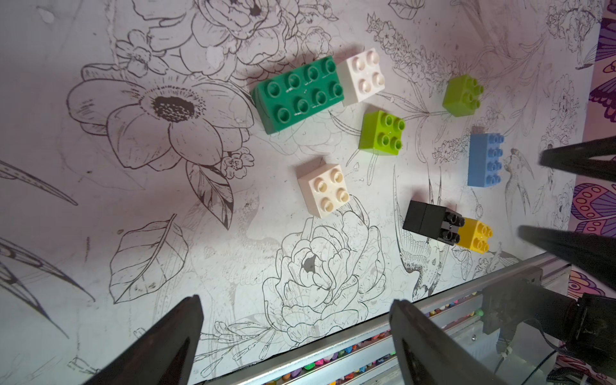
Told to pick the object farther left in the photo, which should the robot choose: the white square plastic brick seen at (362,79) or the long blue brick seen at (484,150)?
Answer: the white square plastic brick
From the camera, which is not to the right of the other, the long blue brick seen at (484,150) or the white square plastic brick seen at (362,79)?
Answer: the white square plastic brick
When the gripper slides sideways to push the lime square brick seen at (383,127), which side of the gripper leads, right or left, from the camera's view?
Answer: right
